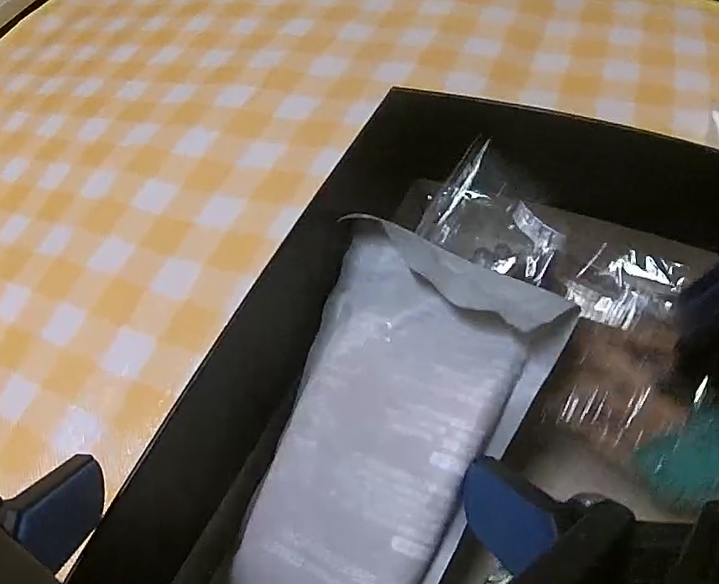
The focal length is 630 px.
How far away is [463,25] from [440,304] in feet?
0.782

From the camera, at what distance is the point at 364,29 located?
0.359 m

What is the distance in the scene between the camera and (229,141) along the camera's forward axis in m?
0.310

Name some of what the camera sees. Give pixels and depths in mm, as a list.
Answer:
- pale grey soft pouch [386,420]: 169 mm

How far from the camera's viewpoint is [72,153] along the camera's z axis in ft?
1.076

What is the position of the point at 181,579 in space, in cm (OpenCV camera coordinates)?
(-5.0, 8.4, 16.3)

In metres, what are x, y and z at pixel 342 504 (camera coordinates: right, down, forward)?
(-0.004, 0.057, 0.162)

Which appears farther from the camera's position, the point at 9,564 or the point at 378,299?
the point at 378,299

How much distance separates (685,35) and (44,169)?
1.281ft

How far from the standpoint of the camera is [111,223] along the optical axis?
287 millimetres

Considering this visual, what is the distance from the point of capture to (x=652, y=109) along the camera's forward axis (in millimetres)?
282

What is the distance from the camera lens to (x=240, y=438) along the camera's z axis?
6.93 inches

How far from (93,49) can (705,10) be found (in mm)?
428

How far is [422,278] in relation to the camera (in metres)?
0.186

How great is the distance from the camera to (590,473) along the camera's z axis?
0.180 m

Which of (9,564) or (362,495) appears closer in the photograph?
(9,564)

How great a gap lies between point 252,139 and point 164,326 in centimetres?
11.4
